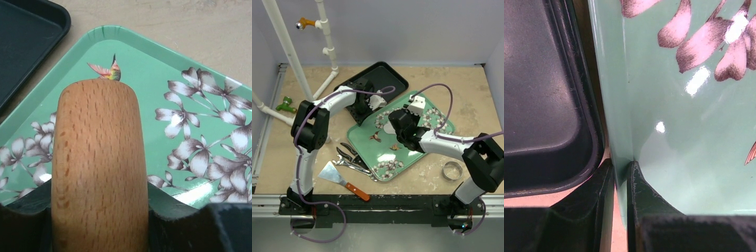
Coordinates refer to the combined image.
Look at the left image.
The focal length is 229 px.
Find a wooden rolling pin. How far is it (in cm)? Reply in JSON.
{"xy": [100, 152], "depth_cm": 7.4}
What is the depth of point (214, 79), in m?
0.273
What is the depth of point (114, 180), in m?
0.071
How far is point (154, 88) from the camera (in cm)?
28.4
